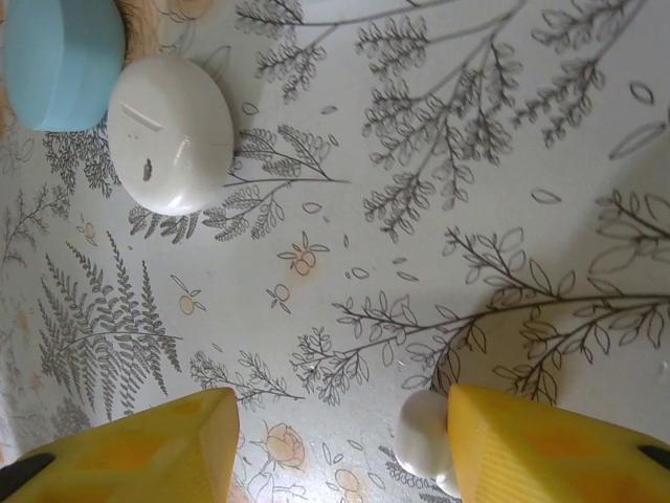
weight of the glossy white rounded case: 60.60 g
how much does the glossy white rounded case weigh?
The glossy white rounded case weighs 60.60 g.

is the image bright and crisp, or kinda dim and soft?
It's a bit dim and soft, with uneven light across the surface.

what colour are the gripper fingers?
yellow

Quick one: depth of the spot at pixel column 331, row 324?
4.8 inches.

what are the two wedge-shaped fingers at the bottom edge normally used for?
gripping and picking up objects

